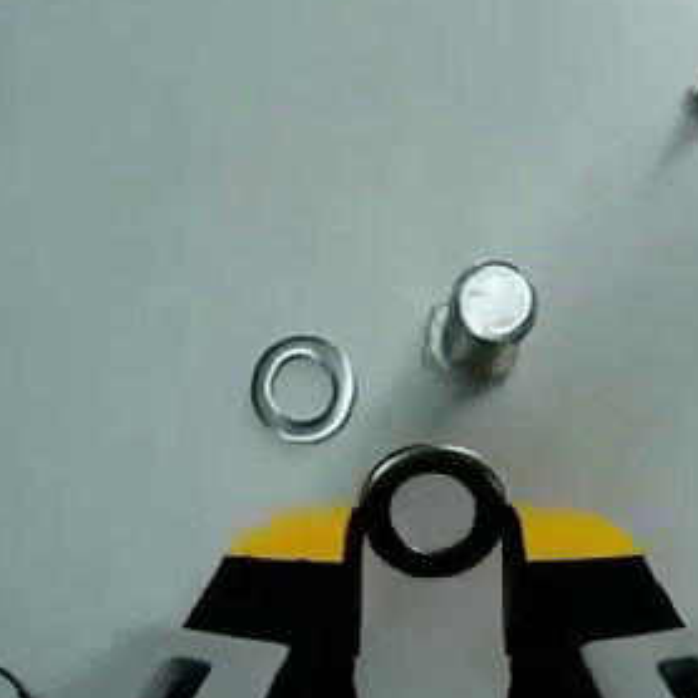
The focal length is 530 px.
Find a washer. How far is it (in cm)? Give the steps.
Position in the image: (305, 347)
Edges: (266, 351), (340, 426)
Size in the image = √((340 − 266)² + (426 − 351)²) = 105 px
Actual size ≈ 3.6 cm
Depth = focal length × actual size / size in the image = 530 × 3.6 / 105 = 18.2 cm
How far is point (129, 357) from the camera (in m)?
0.177
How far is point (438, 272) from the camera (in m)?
0.185
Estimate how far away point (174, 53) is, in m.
0.211
